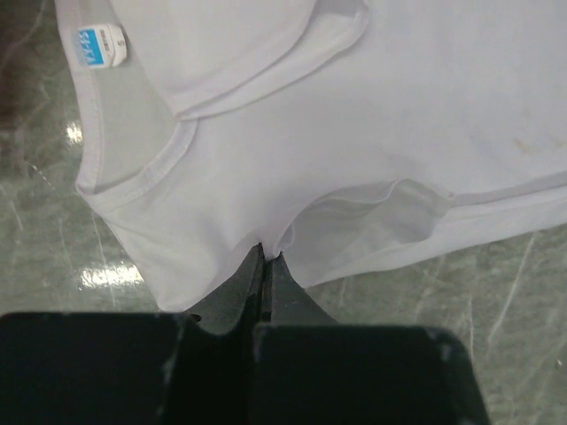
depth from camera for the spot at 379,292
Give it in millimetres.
283 millimetres
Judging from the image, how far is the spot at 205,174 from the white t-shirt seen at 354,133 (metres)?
0.116 metres
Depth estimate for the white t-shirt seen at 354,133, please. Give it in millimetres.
262 millimetres
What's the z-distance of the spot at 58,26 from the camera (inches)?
8.7 inches
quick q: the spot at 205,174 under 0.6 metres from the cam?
yes
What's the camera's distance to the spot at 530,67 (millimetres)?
280 millimetres
